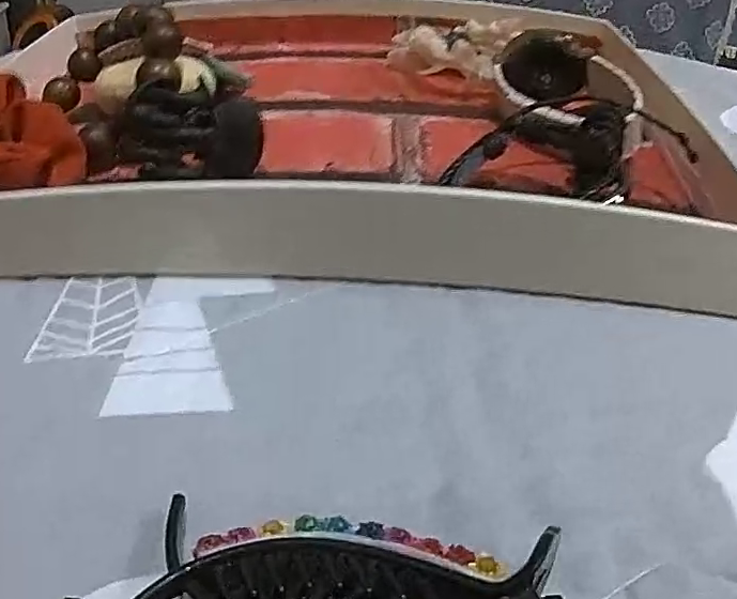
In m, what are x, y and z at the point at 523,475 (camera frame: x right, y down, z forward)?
(0.037, 0.040, 0.150)

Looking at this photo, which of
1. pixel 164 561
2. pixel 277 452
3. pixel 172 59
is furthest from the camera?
pixel 172 59

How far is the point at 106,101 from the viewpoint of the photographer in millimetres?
272

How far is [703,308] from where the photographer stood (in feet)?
0.655

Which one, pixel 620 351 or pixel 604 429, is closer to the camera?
pixel 604 429

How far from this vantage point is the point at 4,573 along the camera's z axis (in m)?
0.124

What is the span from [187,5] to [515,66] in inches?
8.01

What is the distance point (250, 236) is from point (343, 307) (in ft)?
0.114

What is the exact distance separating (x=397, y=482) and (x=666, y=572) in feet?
0.219

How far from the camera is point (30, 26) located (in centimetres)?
262.6

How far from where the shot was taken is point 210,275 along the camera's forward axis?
20.6 centimetres

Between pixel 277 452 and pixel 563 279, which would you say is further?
pixel 563 279

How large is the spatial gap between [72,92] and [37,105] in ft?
0.214

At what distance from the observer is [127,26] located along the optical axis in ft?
0.892

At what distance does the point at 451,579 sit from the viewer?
0.328 ft

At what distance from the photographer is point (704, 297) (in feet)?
0.645

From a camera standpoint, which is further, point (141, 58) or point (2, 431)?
point (141, 58)

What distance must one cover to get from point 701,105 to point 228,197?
30.5 cm

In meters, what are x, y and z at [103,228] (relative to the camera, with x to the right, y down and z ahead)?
(-0.081, -0.024, 0.193)

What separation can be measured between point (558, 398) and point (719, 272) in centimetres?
7.4

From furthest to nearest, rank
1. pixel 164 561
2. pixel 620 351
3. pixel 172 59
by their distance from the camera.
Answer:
pixel 172 59
pixel 620 351
pixel 164 561

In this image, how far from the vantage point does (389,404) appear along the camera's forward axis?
16.6cm

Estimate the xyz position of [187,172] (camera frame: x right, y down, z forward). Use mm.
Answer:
(-60, -45, 218)
